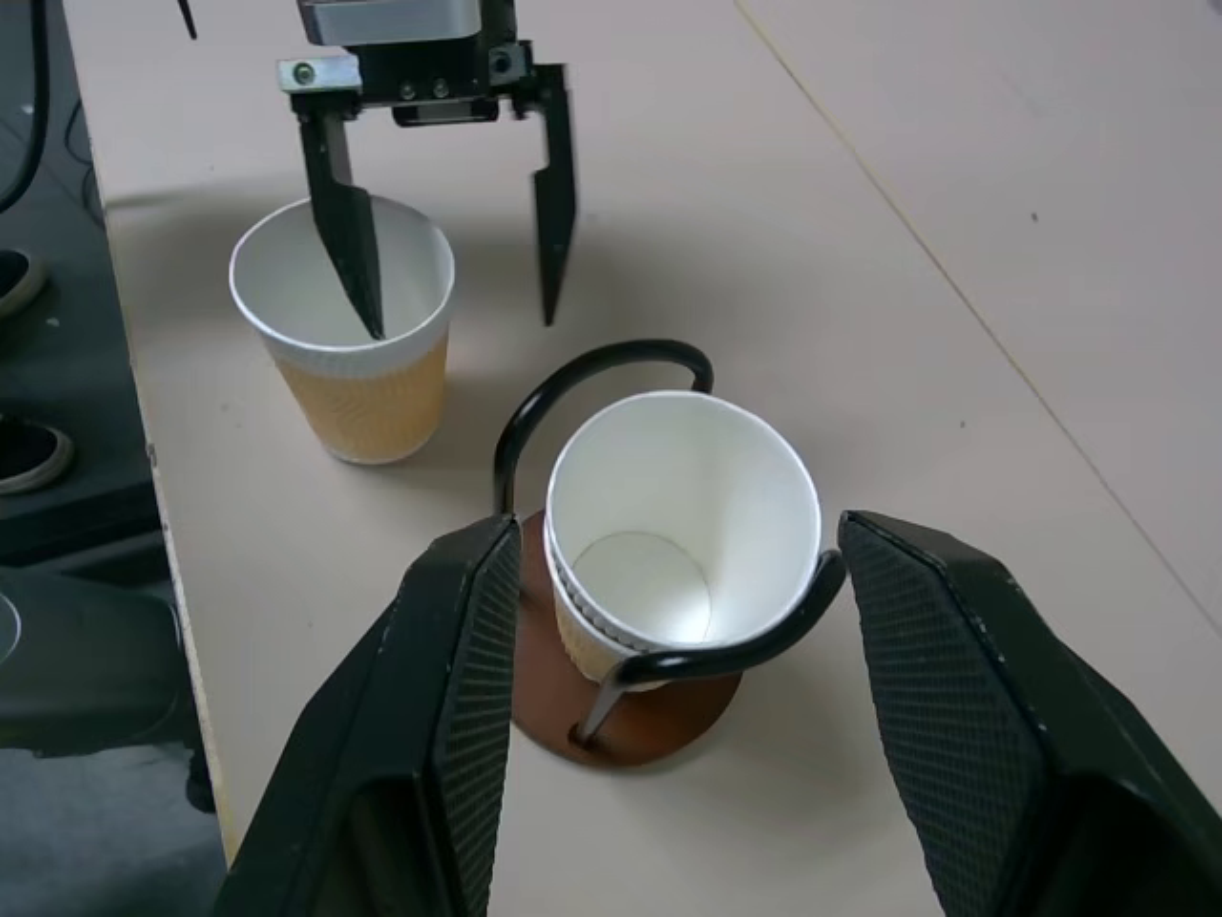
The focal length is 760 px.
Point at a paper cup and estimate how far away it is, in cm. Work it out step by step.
Position in the image: (371, 396)
Edges: (281, 370), (454, 265)
Span in pixels = √((454 - 281)² + (370 - 265)²) = 202 px
Physical span ≈ 6.7 cm
Depth = focal length · physical span / span in pixels = 760 · 6.7 / 202 = 25.2 cm
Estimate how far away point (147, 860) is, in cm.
83.1
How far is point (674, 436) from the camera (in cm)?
24.0
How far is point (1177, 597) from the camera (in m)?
0.34
